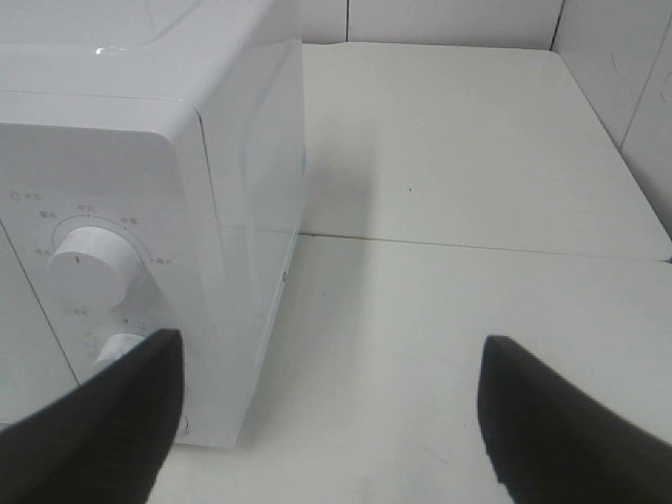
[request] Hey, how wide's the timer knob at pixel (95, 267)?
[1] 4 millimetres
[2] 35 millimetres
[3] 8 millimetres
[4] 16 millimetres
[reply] [2] 35 millimetres
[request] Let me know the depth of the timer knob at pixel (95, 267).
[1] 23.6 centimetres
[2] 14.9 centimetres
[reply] [1] 23.6 centimetres
